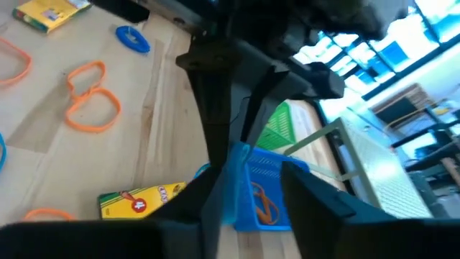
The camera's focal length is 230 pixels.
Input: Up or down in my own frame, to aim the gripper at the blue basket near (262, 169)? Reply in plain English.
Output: To aim directly at the blue basket near (262, 169), the end effector must shift, in its own frame, down.
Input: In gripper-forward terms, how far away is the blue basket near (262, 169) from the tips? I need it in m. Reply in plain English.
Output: The along-axis distance from the fingertips to the blue basket near (262, 169) works out to 0.237 metres.
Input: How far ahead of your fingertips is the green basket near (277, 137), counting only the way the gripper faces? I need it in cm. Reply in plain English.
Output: Counting only the direction the gripper points, the green basket near (277, 137) is ahead of the jaw tips by 29.4 centimetres.
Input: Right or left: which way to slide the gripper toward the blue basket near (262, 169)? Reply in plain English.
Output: To reach the blue basket near (262, 169), the hand has to go right.
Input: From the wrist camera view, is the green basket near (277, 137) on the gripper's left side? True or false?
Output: false
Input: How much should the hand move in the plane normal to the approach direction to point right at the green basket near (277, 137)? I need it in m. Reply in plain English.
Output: The in-plane displacement from the gripper axis to the green basket near (277, 137) amounts to 0.066 metres right and 0.107 metres down.
